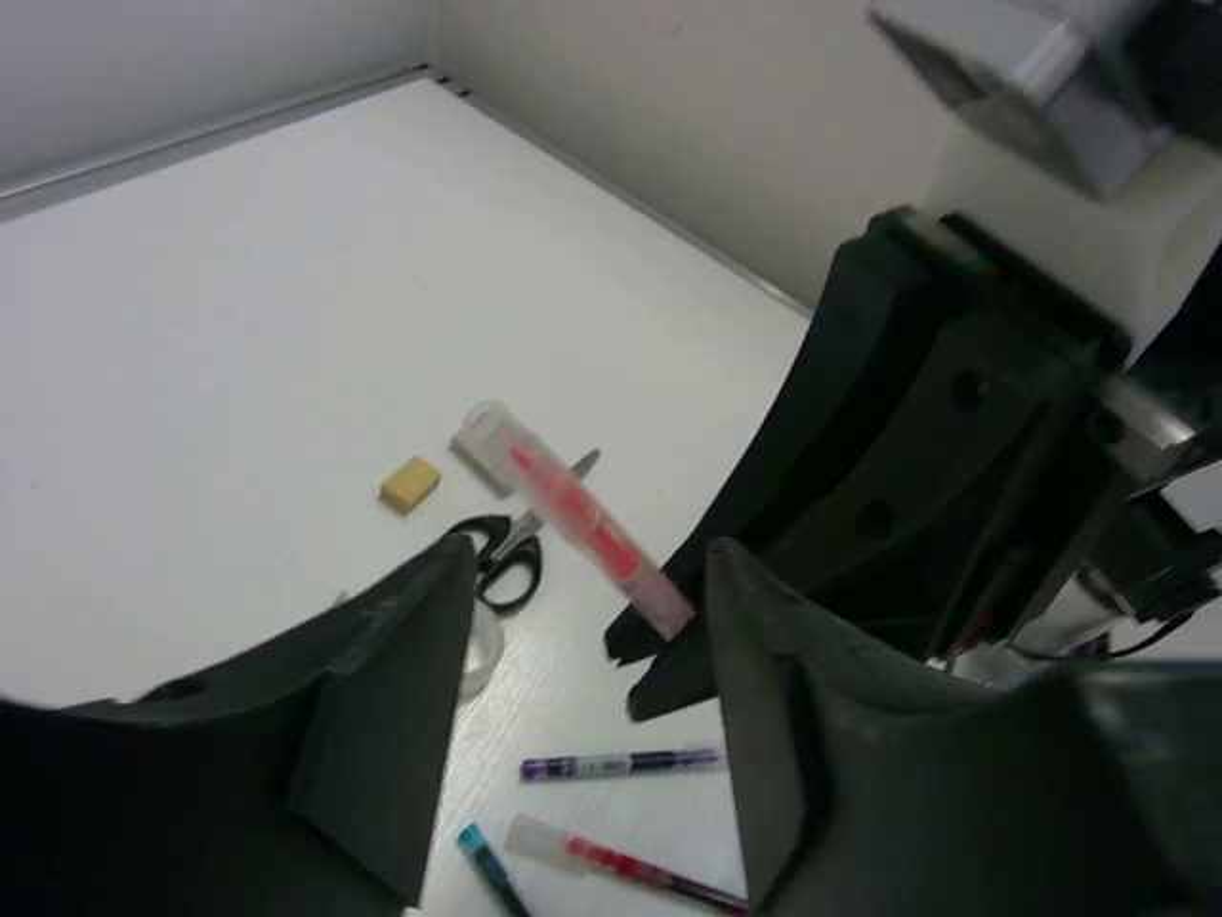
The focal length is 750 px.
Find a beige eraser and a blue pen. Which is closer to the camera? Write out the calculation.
Beige eraser: pixel (417, 478), depth ≈ 45.8 cm
Blue pen: pixel (472, 845), depth ≈ 34.9 cm
Depths: 34.9 < 45.8
Closer: blue pen
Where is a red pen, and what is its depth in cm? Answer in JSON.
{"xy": [537, 839], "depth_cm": 36.4}
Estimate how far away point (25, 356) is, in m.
0.43
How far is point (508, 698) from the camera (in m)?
0.40
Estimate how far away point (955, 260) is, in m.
0.14
